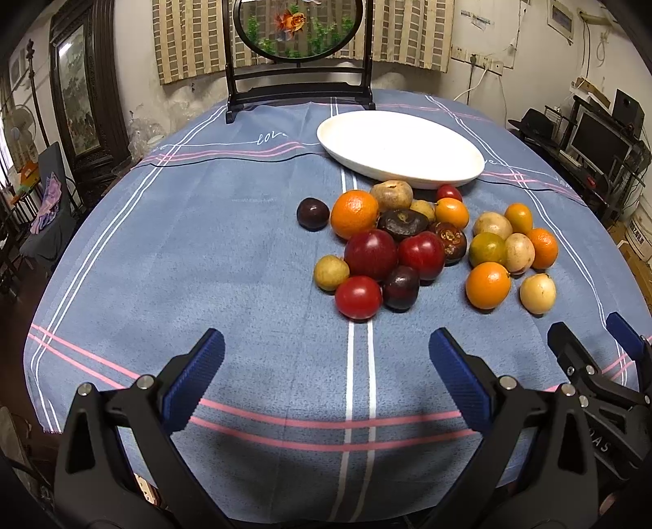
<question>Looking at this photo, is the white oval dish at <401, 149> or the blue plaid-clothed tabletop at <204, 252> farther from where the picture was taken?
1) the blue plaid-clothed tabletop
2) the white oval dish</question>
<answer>2) the white oval dish</answer>
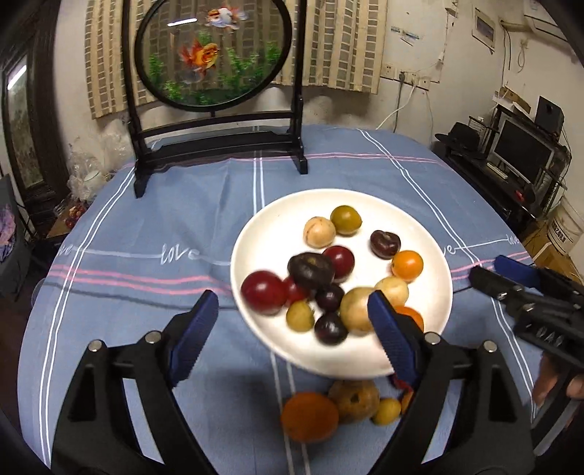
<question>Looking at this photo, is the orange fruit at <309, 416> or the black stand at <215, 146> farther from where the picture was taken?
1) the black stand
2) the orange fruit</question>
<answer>1) the black stand</answer>
